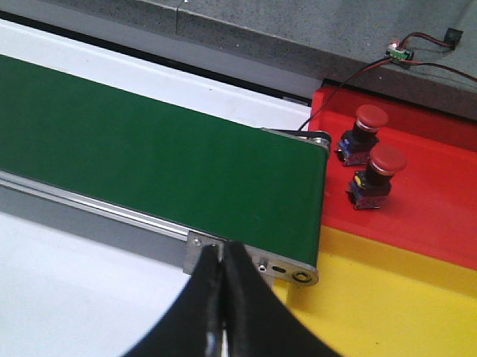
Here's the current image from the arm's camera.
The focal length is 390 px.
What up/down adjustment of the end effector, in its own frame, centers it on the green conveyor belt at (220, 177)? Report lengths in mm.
The TCP, moving up or down in gripper coordinates to center on the green conveyor belt at (220, 177), needs to go 69mm down.
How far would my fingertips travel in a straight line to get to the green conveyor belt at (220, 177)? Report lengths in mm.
From the fingertips, the distance to the green conveyor belt at (220, 177) comes to 260mm.
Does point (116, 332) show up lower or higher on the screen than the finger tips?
In the 2D image, point (116, 332) appears lower than the finger tips.
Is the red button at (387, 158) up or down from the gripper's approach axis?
For pointing at the red button at (387, 158), the required vertical shift in the gripper frame is down.
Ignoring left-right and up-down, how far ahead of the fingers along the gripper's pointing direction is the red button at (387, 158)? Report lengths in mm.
Ignoring sideways offset, the red button at (387, 158) is ahead of the fingertips along the gripper's pointing direction by 294mm.
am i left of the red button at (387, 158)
yes
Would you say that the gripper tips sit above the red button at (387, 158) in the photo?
No.
